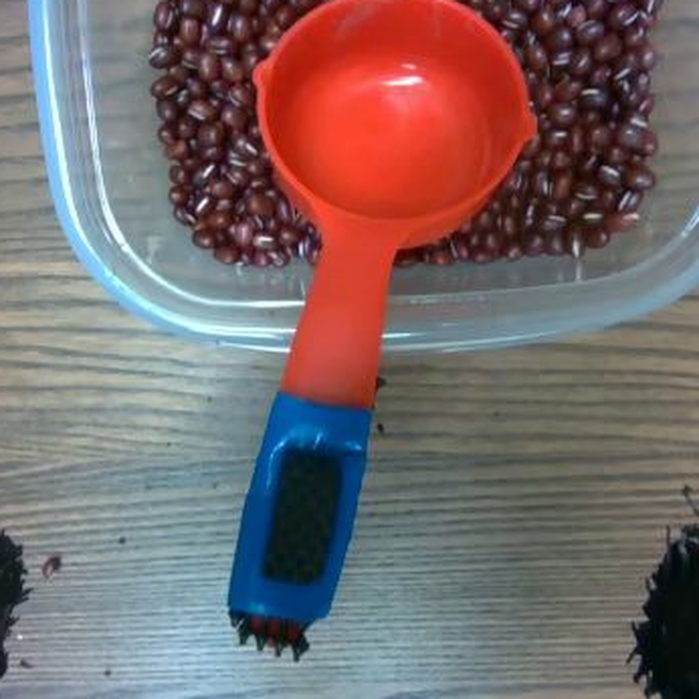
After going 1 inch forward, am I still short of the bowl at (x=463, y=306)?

yep

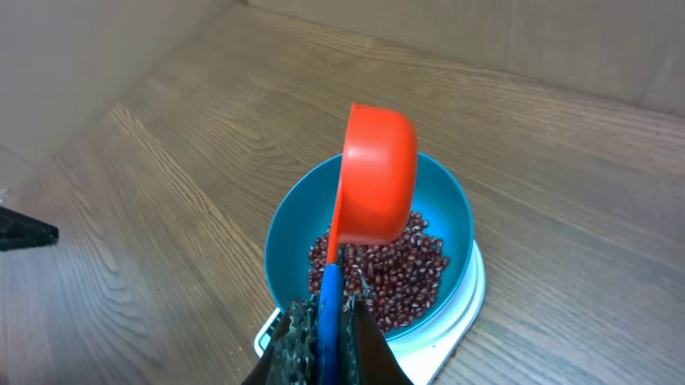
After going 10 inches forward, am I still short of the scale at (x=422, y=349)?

nope

